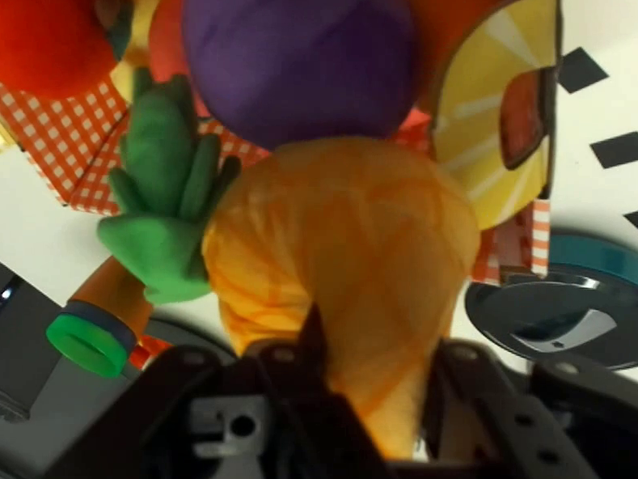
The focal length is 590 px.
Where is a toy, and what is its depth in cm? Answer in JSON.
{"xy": [302, 53], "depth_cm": 15.8}
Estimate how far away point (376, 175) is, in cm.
14.4
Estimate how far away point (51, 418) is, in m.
2.581
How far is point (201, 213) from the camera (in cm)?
19.5
